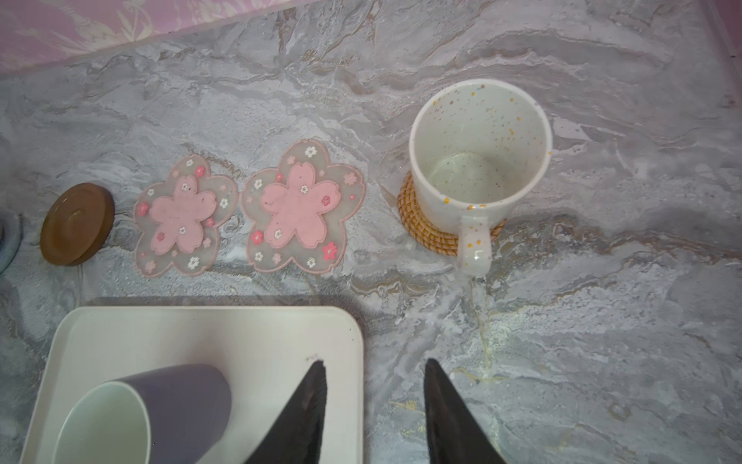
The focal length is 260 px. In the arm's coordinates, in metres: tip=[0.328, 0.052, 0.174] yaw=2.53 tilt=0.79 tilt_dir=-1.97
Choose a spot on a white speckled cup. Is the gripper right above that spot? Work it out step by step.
White speckled cup: pixel (479, 148)
Going straight down, the gripper lands at: (405, 337)
Offset right in the image ≈ 0.080 m
Offset up in the image ≈ 0.161 m
Image right, in the arm's axes = (cos(yaw), sin(yaw)) = (cos(2.53), sin(2.53)) = (-0.819, 0.574)
Image up, in the arm's axes = (-sin(yaw), cos(yaw)) = (-0.574, -0.819)
Move = offset right × image right + offset up × image up = 0.080 × (-0.819, 0.574) + 0.161 × (-0.574, -0.819) = (-0.158, -0.086) m
Target = tip + move = (0.328, 0.052) + (-0.158, -0.086) = (0.170, -0.034) m
Length of the move = √((-0.158)² + (-0.086)²) = 0.180 m
Lined up (within 0.02 m)? 0.180 ≥ 0.02, so no
